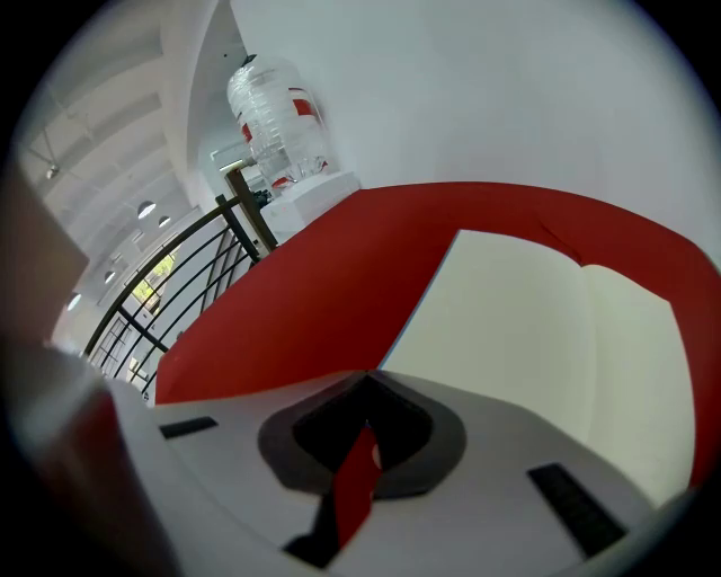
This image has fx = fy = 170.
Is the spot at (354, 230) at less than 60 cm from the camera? Yes
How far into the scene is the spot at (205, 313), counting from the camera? Approx. 28.4 cm
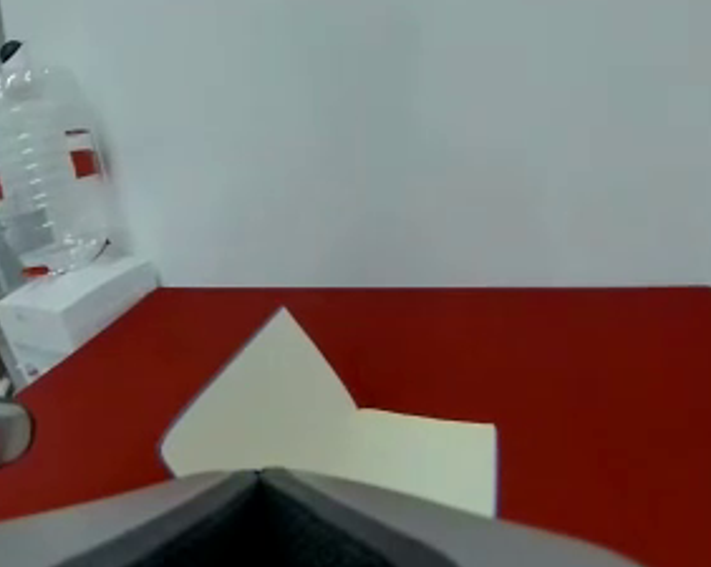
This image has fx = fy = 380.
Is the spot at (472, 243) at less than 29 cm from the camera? No
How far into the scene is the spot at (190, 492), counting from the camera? Approx. 8.1 cm
